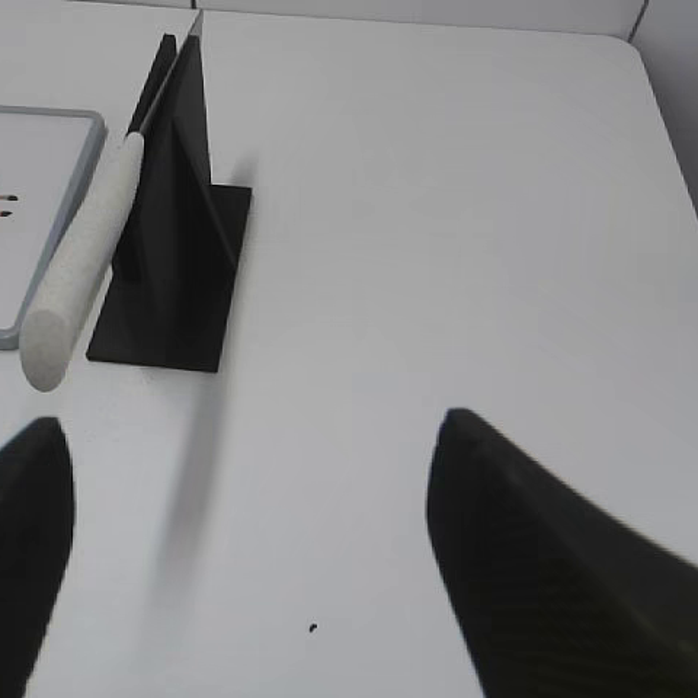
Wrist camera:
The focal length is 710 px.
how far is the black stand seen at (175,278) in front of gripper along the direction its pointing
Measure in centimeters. About 28.2 centimeters.
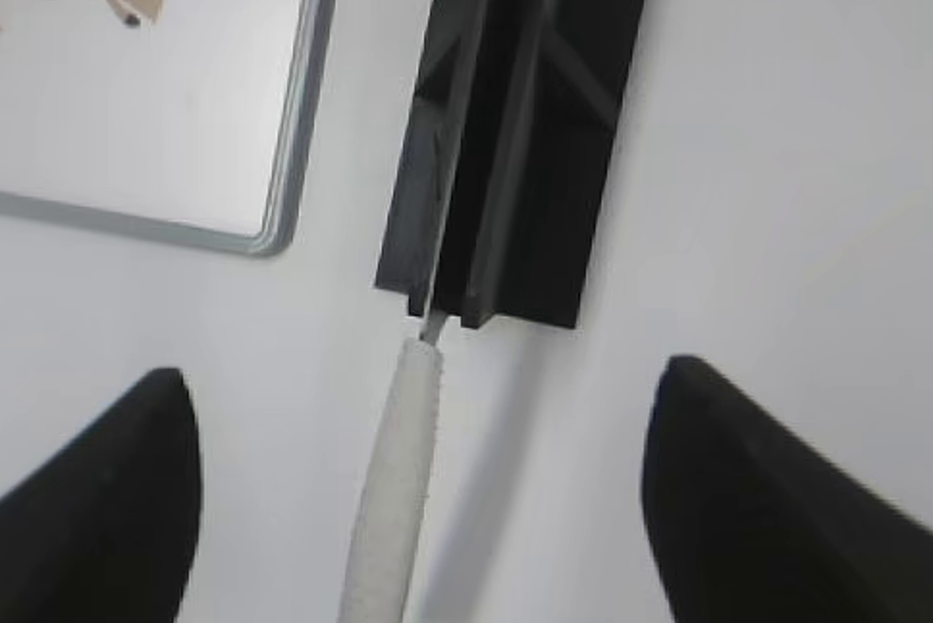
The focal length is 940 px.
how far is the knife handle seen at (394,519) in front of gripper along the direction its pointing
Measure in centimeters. About 6.9 centimeters.
